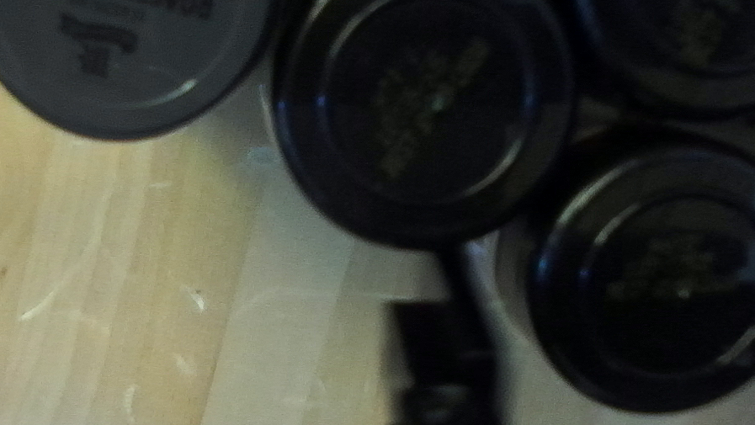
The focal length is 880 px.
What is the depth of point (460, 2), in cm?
12.2
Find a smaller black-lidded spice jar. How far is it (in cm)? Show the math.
Pixel: (427, 80)
Endpoints: (275, 98), (573, 98)
Size in the image = 573 - 275 = 298 px
Real size ~ 4.3 cm
Distance from the camera = focal length * real size / size in the image = 880 * 4.3 / 298 = 12.7 cm
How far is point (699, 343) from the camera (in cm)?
13.7
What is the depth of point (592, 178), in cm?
13.1
